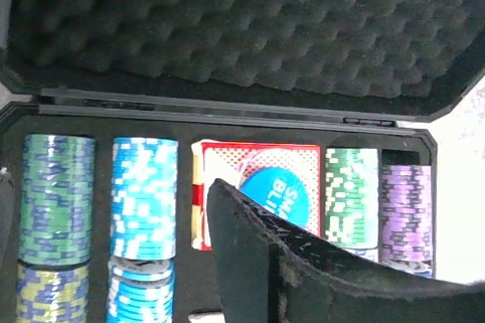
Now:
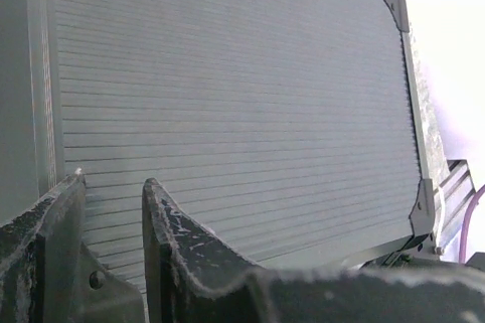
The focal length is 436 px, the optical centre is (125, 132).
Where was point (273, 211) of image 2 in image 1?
out of view
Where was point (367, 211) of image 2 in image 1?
out of view
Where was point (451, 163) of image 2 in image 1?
out of view
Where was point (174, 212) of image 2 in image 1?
on the gripper
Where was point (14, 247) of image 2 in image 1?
on the gripper
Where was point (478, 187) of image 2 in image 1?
out of view
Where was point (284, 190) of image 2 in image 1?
out of view
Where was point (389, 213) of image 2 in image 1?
out of view
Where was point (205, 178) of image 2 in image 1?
out of view
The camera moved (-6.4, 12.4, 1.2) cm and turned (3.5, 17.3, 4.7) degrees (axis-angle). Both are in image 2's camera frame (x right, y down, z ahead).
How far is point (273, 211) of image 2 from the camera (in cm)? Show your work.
Same point in image 1: out of view, so can't triangulate
Depth ≈ 21.6 cm
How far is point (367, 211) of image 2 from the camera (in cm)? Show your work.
Same point in image 1: out of view, so can't triangulate
Depth ≈ 26.9 cm
